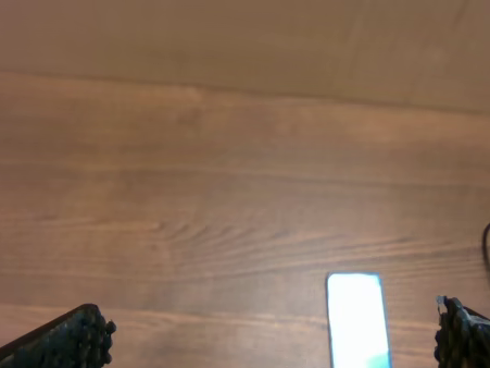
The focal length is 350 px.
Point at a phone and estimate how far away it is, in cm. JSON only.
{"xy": [360, 346], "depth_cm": 45.7}
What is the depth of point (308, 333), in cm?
46.2
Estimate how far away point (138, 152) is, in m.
0.551
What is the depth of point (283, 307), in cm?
47.3
